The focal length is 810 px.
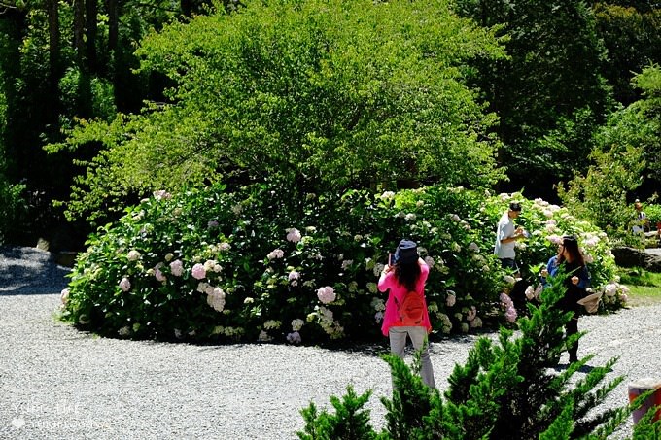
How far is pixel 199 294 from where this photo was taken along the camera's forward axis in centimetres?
1008

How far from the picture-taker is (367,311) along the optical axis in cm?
964

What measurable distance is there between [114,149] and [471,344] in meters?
5.57

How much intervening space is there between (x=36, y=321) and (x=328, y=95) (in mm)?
5126

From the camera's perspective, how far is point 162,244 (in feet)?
34.9

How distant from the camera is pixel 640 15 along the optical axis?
3500 centimetres

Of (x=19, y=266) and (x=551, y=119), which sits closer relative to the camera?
(x=19, y=266)

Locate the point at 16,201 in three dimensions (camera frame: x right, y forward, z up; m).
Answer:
(-7.41, 19.14, 0.43)

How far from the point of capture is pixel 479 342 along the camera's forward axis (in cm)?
367

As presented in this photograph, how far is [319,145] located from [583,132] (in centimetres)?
2148

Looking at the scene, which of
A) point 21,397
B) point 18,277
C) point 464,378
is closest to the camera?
point 464,378

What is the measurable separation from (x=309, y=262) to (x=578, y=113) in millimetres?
22074

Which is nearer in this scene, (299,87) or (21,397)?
(21,397)

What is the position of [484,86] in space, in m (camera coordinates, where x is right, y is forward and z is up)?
(5.54, 29.20, 4.78)

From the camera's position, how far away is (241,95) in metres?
10.7

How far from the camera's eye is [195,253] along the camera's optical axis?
10336mm

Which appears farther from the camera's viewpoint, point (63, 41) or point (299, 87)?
point (63, 41)

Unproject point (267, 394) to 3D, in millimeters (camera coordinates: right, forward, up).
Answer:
(-535, 6930, -1492)

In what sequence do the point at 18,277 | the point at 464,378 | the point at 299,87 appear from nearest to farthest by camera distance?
the point at 464,378 → the point at 299,87 → the point at 18,277

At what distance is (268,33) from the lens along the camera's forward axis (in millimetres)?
10812

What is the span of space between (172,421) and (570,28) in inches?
1087

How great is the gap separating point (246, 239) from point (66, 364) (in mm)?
3065

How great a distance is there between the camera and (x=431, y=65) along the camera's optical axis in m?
11.3
